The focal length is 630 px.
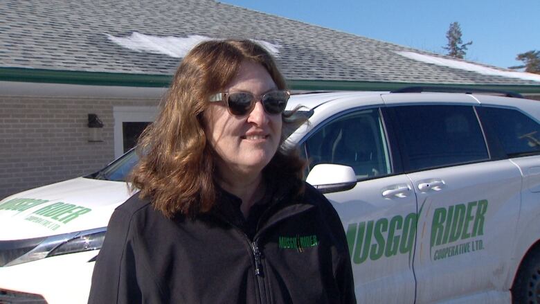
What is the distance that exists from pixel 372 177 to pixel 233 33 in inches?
83.3

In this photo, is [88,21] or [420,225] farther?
[88,21]

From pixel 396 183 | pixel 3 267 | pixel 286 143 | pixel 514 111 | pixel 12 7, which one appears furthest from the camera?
pixel 12 7

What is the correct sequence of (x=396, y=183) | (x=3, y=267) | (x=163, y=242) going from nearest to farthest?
1. (x=163, y=242)
2. (x=3, y=267)
3. (x=396, y=183)

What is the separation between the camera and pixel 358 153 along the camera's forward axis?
13.9 feet

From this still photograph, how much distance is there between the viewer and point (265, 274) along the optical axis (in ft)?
6.19

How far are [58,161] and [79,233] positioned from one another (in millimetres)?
6551

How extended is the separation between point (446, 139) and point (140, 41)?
23.1ft

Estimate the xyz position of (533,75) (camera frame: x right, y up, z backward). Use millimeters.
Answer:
(6063, 1753, -14562)

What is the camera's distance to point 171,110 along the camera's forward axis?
2029 mm

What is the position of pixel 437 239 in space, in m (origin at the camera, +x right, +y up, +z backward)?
(1.12, -0.59, -4.23)

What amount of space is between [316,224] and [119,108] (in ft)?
27.5

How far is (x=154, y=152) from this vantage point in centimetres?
204

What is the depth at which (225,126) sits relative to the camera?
2002 millimetres

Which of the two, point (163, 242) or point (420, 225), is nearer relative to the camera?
point (163, 242)

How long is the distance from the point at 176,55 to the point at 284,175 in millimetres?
8042

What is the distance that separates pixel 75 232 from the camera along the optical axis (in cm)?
331

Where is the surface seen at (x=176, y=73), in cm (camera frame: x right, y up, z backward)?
(-31, 26, -208)

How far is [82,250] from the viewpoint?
10.7ft

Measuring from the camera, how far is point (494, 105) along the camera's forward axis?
4977 mm

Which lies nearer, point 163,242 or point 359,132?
point 163,242

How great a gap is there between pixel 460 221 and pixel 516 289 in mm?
927

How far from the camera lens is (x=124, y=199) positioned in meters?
3.48
